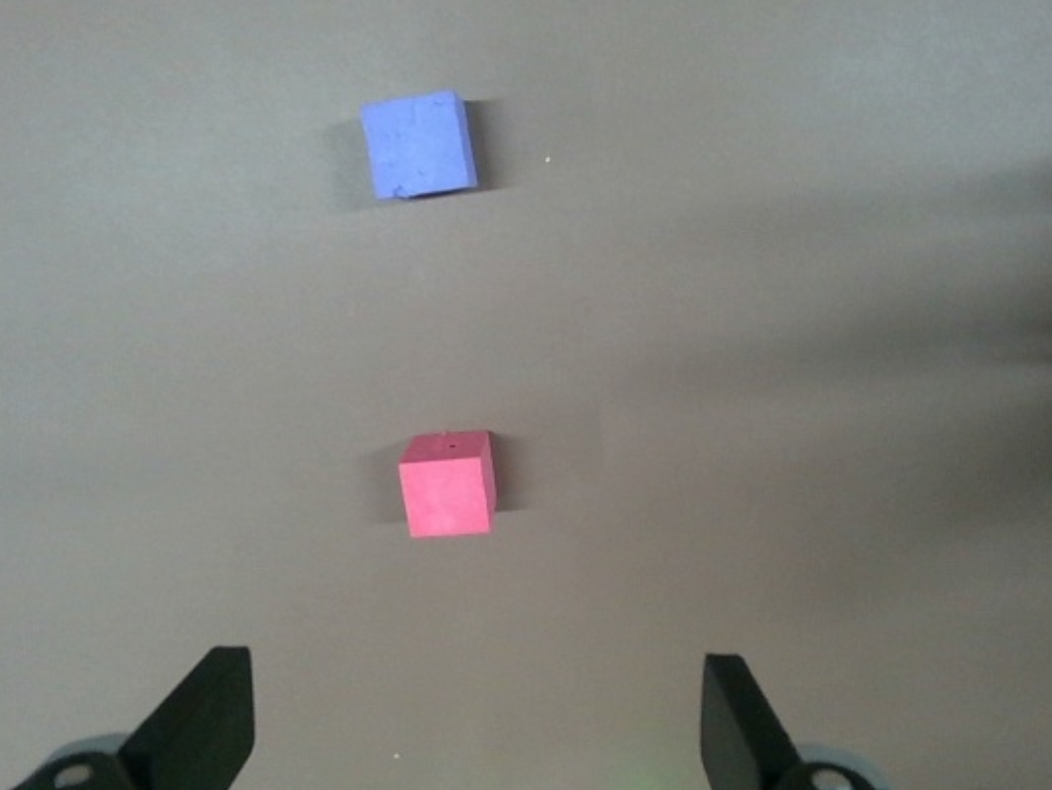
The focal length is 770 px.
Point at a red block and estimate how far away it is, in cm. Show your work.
Position in the image: (450, 487)
Edge pixels: (444, 434), (451, 536)
Size in pixels = √((451 - 444)² + (536 - 434)²) = 102 px
Physical size ≈ 7.8 cm
Depth = focal length × physical size / size in pixels = 770 × 7.8 / 102 = 58.9 cm
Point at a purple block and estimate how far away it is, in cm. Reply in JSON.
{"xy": [418, 146], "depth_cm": 48.5}
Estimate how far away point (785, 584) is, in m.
0.627
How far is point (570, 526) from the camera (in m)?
0.619
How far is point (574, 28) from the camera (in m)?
0.514
